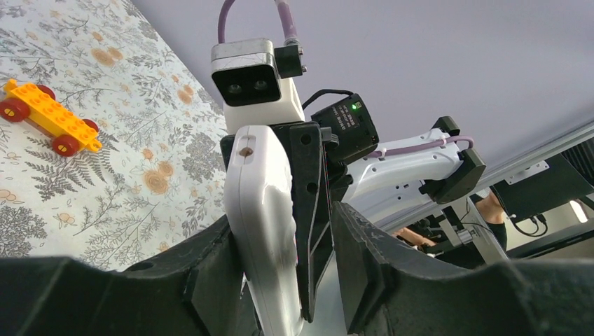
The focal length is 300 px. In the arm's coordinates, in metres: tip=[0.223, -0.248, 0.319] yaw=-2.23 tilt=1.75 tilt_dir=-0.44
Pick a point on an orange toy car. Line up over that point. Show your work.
Orange toy car: pixel (29, 103)
Where the gripper would land: below the image
Offset right in the image ≈ -0.183 m
Offset up in the image ≈ 0.236 m
Image right, in the arm's axes = (cos(yaw), sin(yaw)) = (cos(-2.23), sin(-2.23)) = (-0.612, -0.790)
Image up, in the arm's axes = (-sin(yaw), cos(yaw)) = (0.790, -0.612)
Move = offset right × image right + offset up × image up = -0.183 × (-0.612, -0.790) + 0.236 × (0.790, -0.612) = (0.298, 0.000) m
Target = tip + move = (0.223, -0.248) + (0.298, 0.000) = (0.521, -0.248) m
Length of the move = √(0.298² + 0.000²) = 0.298 m
Lined up to begin with (within 0.02 m)? 0.298 ≥ 0.02, so no
